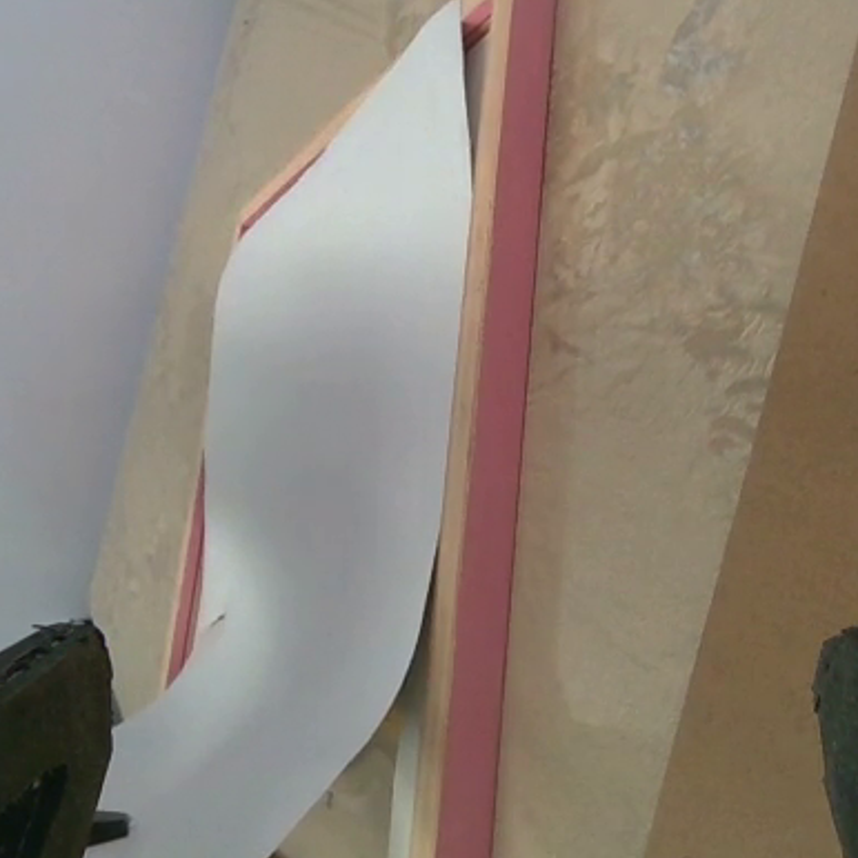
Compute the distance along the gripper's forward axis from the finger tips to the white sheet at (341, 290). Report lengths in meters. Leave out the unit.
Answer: 0.324
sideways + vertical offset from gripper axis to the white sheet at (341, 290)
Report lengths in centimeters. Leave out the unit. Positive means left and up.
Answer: [6.1, -7.6]
